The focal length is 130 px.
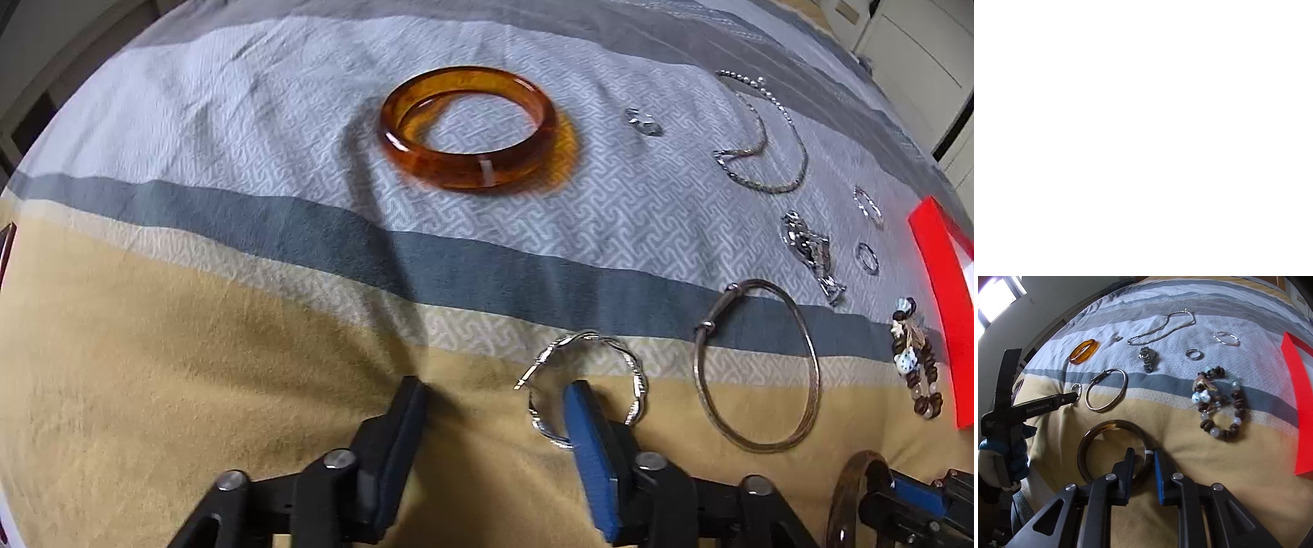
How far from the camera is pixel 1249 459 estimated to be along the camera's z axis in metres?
0.07

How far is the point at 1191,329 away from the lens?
0.18 meters

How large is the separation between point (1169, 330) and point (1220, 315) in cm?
12.5

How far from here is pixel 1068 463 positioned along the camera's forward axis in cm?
13.3

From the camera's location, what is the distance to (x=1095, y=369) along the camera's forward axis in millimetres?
200

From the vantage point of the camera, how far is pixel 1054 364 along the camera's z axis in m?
0.27

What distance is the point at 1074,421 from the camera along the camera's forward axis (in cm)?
15.9

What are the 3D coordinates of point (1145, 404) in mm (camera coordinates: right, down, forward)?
(0, -7, 134)

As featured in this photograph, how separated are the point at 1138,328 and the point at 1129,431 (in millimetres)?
210

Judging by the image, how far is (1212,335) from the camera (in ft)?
0.51

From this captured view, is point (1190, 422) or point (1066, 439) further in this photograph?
point (1066, 439)

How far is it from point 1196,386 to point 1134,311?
34.4 cm

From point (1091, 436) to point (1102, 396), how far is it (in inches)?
2.27

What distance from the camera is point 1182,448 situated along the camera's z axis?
100 mm

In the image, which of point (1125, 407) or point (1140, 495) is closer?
point (1140, 495)

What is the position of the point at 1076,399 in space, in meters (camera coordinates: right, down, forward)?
(-0.103, -0.020, 0.179)

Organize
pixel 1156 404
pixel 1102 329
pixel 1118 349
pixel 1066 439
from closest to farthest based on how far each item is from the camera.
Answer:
pixel 1156 404 → pixel 1066 439 → pixel 1118 349 → pixel 1102 329

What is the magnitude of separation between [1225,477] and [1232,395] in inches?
2.88

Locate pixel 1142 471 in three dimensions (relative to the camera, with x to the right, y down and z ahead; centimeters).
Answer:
(-0.2, 4.8, 9.9)

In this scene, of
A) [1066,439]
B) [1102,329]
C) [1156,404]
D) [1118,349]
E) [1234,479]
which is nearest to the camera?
[1234,479]

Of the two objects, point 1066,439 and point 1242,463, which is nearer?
point 1242,463

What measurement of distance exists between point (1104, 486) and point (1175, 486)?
0.04 metres

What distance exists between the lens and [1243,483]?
0.07 m
